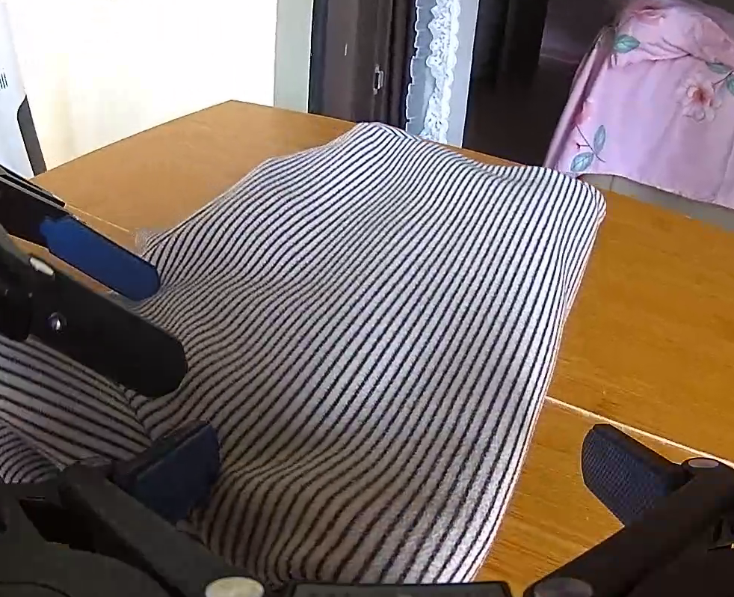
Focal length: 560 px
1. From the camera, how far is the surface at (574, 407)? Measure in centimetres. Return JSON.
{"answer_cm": 23.4}
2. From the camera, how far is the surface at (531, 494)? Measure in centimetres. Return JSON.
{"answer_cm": 19.4}
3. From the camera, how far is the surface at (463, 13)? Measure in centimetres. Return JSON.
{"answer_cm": 85.3}
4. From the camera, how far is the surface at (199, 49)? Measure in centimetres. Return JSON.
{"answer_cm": 69.1}
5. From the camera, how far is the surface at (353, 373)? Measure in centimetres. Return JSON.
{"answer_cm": 20.2}
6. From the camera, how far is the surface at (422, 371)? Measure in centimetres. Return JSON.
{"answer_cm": 20.4}
